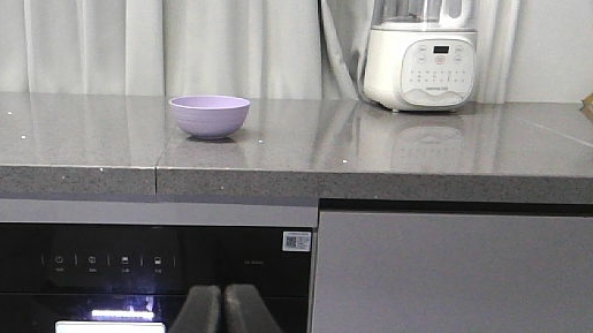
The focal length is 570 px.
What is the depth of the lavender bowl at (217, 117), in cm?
91.7
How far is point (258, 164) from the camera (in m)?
0.808
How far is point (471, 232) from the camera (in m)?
0.813
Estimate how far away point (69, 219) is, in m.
0.818
